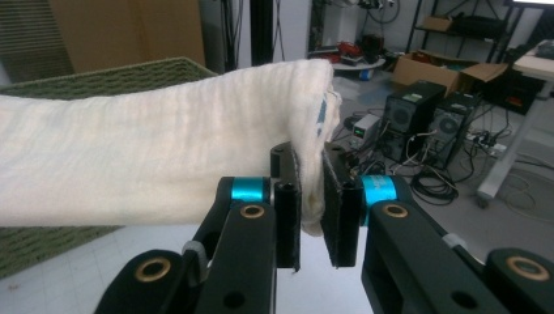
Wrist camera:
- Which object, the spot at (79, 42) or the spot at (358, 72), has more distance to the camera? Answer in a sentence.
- My answer is the spot at (358, 72).
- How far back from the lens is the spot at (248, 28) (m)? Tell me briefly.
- Roughly 1.62 metres.
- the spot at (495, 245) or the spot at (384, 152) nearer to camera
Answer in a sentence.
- The closer one is the spot at (495, 245).
